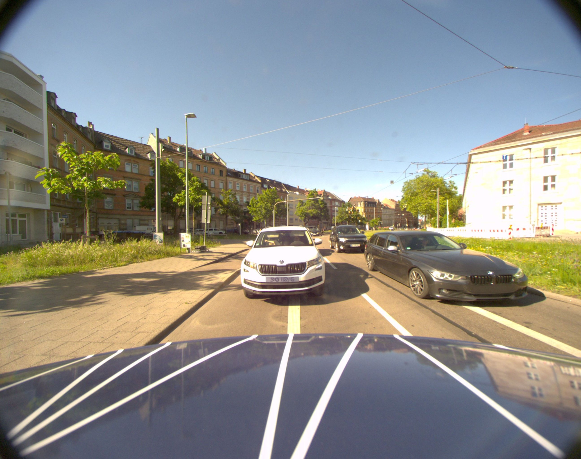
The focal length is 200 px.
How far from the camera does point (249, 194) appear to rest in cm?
6256

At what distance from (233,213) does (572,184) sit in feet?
154

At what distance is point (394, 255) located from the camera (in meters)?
5.16

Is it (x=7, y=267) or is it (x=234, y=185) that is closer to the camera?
(x=7, y=267)

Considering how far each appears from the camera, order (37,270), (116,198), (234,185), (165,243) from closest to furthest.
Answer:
(37,270) < (165,243) < (116,198) < (234,185)

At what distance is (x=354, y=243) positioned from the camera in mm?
11408

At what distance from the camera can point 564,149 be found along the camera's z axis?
25188 millimetres

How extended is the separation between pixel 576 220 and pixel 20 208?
63119mm

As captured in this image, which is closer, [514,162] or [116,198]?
[514,162]

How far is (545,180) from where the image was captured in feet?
89.9

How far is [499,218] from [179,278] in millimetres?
40049

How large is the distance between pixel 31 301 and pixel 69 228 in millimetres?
33588

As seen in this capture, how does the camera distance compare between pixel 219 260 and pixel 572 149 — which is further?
pixel 572 149

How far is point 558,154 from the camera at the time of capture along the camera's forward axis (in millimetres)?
25474

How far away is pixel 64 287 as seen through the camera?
5.55 meters

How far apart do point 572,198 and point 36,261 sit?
4761 cm

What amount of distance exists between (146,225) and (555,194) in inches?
2550

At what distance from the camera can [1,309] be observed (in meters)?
4.10

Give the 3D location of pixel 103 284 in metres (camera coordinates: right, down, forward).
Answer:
(-5.44, 1.54, 5.90)

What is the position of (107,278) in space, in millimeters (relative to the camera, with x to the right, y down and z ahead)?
(-5965, 1495, 6600)

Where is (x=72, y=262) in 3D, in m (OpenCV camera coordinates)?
(-8.39, 1.17, 7.81)

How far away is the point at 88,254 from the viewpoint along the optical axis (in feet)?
29.4

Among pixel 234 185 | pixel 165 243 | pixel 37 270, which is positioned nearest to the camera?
pixel 37 270
